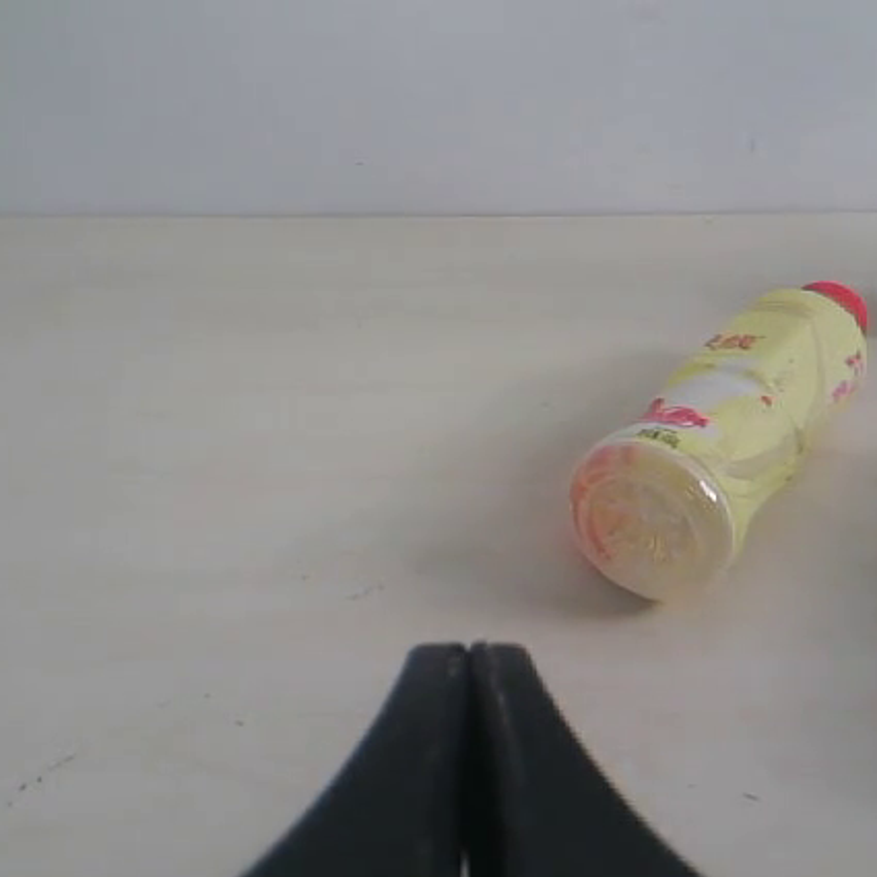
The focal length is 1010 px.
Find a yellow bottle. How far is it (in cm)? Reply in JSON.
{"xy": [669, 490], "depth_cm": 32.5}
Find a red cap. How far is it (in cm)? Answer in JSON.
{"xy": [834, 289], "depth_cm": 48.2}
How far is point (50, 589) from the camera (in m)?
0.372
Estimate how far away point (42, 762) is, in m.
0.311
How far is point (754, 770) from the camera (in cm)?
31.3
